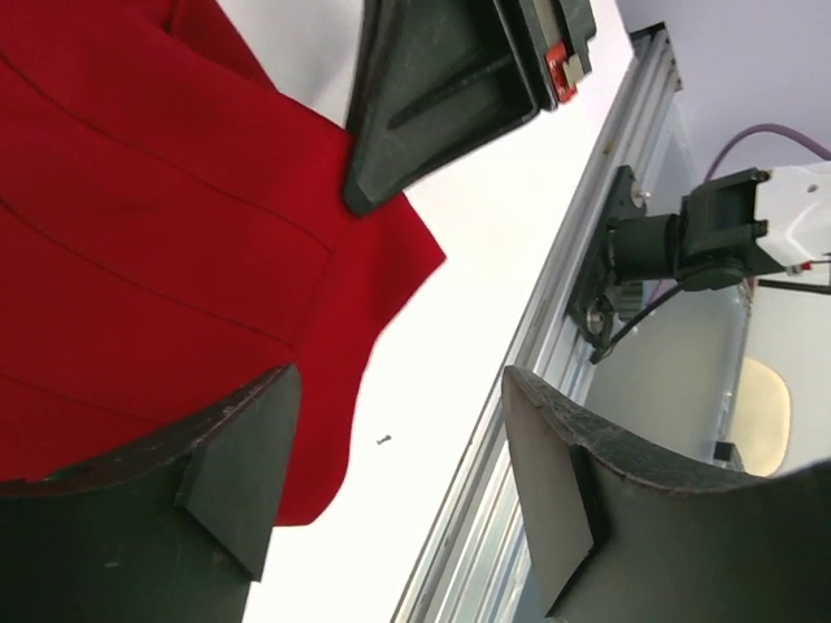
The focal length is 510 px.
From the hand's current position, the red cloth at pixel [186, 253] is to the left.
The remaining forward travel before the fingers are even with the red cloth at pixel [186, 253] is 2.3 in.
